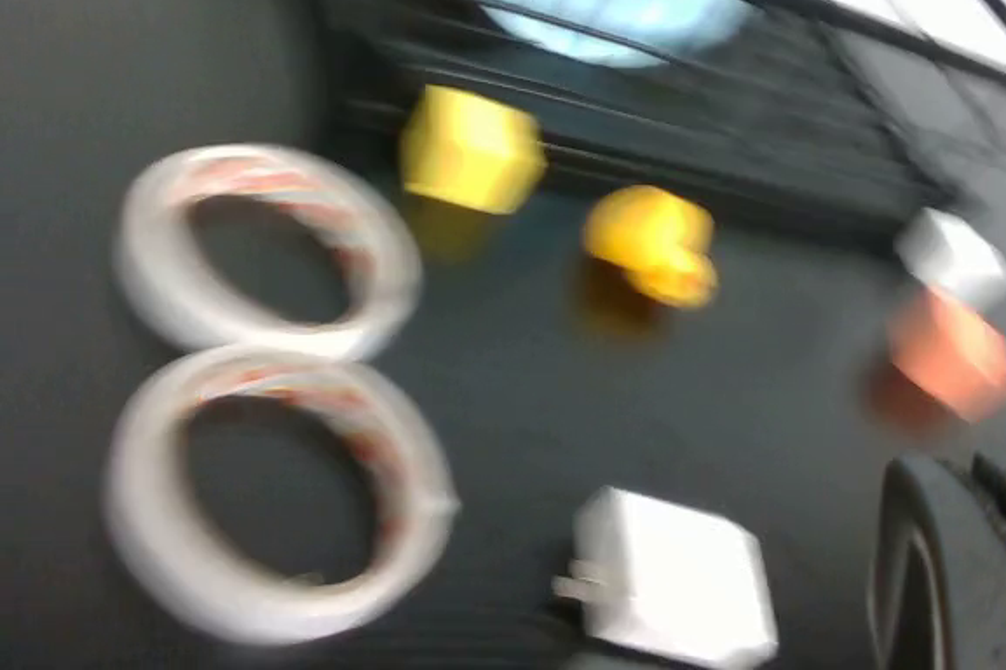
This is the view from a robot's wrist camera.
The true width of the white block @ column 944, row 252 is 45 mm.
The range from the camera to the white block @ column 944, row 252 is 645 mm.
